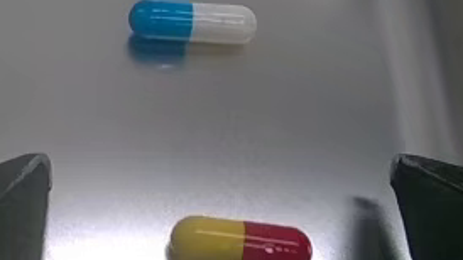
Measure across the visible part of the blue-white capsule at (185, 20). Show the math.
Real size ≈ 2.4 cm
Opposite edges: (129, 16), (255, 27)
Apparent size = √((255 - 129)² + (27 - 16)²) = 126 px
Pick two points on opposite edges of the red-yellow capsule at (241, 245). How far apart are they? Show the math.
Real size ≈ 2.1 cm
Opposite edges: (171, 237), (310, 254)
Apparent size = √((310 - 171)² + (254 - 237)²) = 140 px
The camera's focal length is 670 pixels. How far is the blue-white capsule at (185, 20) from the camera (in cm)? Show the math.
Depth = focal length × real size / apparent size = 670 × 2.4 / 126 = 12.8 cm
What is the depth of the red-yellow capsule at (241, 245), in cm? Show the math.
Depth = focal length × real size / apparent size = 670 × 2.1 / 140 = 10.1 cm
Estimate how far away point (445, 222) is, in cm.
9.3
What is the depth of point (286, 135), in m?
0.116
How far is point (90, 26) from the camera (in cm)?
12.6
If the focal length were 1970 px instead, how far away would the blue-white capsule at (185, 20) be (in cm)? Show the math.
Depth = focal length × real size / apparent size = 1970 × 2.4 / 126 = 37.5 cm
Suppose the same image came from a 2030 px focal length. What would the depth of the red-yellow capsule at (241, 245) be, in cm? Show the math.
Depth = focal length × real size / apparent size = 2030 × 2.1 / 140 = 30.4 cm
